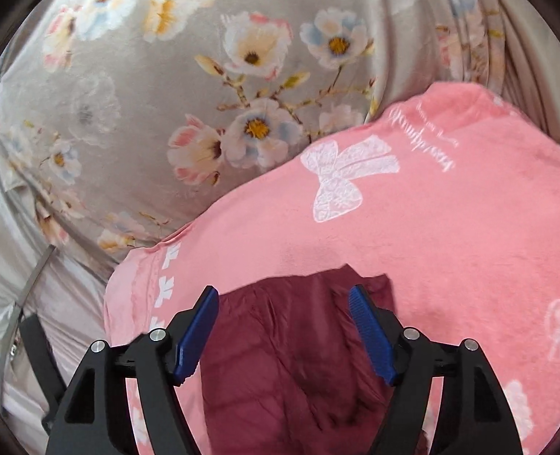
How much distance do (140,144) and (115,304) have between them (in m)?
0.620

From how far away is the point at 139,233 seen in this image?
74.9cm

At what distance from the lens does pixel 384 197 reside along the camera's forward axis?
38.0 centimetres

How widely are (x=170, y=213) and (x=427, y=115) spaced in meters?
0.829

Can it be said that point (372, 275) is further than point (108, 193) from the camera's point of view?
No

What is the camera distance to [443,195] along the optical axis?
1.004ft

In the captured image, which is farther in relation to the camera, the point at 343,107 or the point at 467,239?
the point at 343,107

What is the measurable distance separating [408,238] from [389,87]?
1.398 ft

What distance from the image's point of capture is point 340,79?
1.523 feet

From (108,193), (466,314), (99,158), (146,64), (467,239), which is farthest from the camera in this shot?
(108,193)

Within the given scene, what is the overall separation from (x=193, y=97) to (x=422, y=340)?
1.893 feet

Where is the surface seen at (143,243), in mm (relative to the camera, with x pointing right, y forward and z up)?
(-559, 798, -63)

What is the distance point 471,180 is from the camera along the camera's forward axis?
281mm

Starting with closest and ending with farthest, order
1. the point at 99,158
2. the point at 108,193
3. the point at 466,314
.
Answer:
the point at 466,314, the point at 99,158, the point at 108,193

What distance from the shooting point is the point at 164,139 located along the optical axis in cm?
49.6

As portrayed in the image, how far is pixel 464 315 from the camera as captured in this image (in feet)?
0.608

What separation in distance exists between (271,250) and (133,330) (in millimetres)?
597

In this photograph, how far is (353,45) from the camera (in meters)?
0.392

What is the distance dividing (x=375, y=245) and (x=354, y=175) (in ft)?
0.606

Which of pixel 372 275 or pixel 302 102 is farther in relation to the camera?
pixel 302 102

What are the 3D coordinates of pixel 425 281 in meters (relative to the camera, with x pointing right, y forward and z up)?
(0.193, 0.248, -0.071)

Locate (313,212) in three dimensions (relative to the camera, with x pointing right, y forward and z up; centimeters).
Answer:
(6.9, 46.7, 3.1)

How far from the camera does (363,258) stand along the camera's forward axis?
33.4cm
